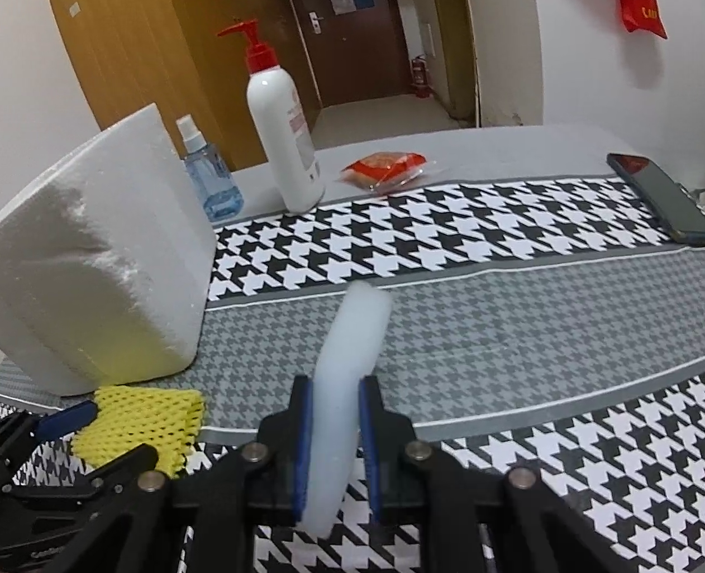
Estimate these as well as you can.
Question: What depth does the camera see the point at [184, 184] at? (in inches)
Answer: 10.5 in

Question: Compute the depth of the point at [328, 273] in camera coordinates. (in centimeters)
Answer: 26.3 cm

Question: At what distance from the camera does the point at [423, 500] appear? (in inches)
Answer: 2.6 in

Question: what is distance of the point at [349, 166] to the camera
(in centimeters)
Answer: 35.8 cm

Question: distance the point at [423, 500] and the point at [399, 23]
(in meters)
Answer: 3.846 m

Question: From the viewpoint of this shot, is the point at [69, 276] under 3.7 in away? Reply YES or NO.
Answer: NO

